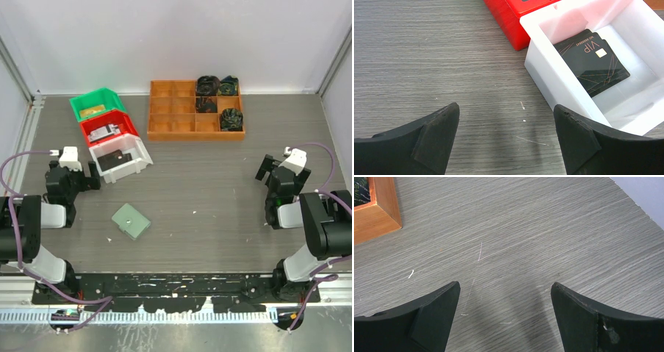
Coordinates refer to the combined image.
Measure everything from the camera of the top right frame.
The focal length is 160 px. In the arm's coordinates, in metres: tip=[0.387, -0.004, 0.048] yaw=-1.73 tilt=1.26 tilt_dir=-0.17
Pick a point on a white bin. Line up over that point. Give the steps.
White bin: pixel (544, 78)
Where the gripper would land: (505, 114)
Gap right in the image ≈ 0.039 m
Gap up in the image ≈ 0.031 m
Image right, in the arm's axes = (cos(yaw), sin(yaw)) = (cos(-1.73), sin(-1.73)) = (-0.159, -0.987)
Image up, in the arm's axes = (-sin(yaw), cos(yaw)) = (0.987, -0.159)
Move = gap right × image right + gap up × image up = 0.039 × (-0.159, -0.987) + 0.031 × (0.987, -0.159) = (0.024, -0.043) m
New position = tip + move = (0.387, -0.004) + (0.024, -0.043) = (0.411, -0.047) m
Distance to move = √(0.024² + (-0.043)²) = 0.049 m
Lined up before the move (within 0.02 m)? 0.049 ≥ 0.02, so no
